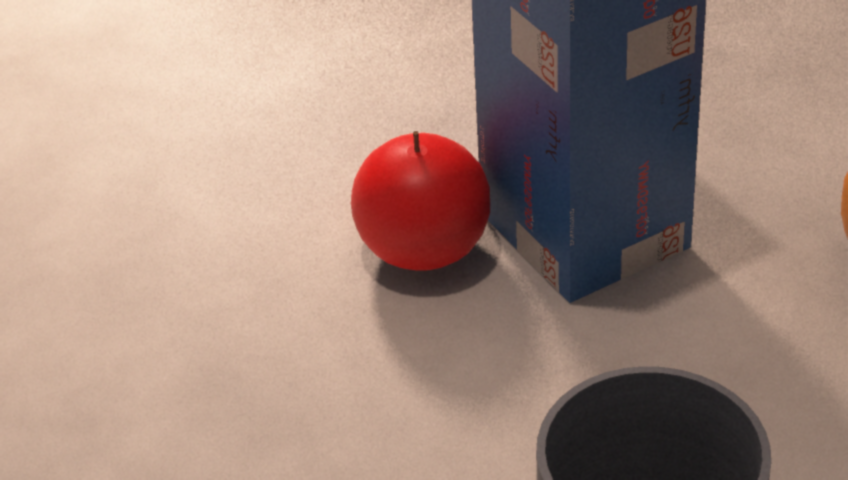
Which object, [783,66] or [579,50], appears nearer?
[579,50]

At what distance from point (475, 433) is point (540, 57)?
156mm

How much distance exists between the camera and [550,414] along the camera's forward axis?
1.979 feet

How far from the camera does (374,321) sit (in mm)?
767

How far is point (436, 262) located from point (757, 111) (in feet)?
0.666

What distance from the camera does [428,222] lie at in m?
0.752

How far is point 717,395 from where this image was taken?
0.609 m

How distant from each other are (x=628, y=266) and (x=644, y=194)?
3.9 centimetres

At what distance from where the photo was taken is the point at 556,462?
0.620 metres

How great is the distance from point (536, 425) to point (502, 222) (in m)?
0.120

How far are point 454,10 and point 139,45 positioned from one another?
17.3 cm

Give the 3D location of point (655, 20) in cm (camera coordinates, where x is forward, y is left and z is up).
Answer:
(69.4, -9.3, 8.8)

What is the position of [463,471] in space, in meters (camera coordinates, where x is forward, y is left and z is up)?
(0.698, -0.016, -0.093)

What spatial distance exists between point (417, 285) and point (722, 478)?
19.9 centimetres

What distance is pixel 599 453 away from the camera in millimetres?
639

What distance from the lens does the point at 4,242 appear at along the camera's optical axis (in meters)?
0.821

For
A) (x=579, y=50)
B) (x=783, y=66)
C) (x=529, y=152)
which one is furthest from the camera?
(x=783, y=66)

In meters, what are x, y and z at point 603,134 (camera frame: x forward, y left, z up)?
(0.716, -0.074, 0.044)

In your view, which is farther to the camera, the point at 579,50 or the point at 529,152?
the point at 529,152

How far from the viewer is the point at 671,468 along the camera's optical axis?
64.7 centimetres

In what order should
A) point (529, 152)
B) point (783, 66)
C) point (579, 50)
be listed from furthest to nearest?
1. point (783, 66)
2. point (529, 152)
3. point (579, 50)

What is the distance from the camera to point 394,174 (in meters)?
0.756
